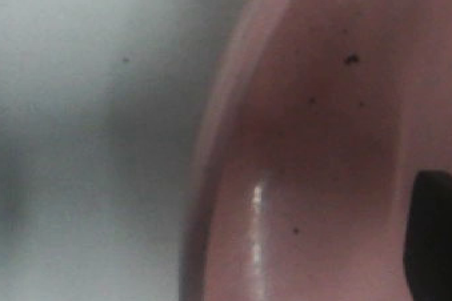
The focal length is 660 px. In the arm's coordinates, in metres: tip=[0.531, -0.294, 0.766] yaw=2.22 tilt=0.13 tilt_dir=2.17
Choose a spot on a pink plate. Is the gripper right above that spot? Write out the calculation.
Pink plate: pixel (407, 41)
Going straight down, the gripper lands at: (151, 202)
Error right in the picture ≈ 0.048 m
Error up in the picture ≈ 0.032 m
Picture right, in the arm's axes = (cos(yaw), sin(yaw)) = (cos(2.22), sin(2.22)) = (-0.605, 0.797)
Picture up, in the arm's axes = (-sin(yaw), cos(yaw)) = (-0.797, -0.605)
Move = error right · picture right + error up · picture up = 0.048 · (-0.605, 0.797) + 0.032 · (-0.797, -0.605) = (-0.055, 0.019) m
Goal = tip + move = (0.531, -0.294) + (-0.055, 0.019) = (0.476, -0.275) m
Length of the move = √((-0.055)² + 0.019²) = 0.058 m
Lined up (within 0.02 m)? 0.058 ≥ 0.02, so no
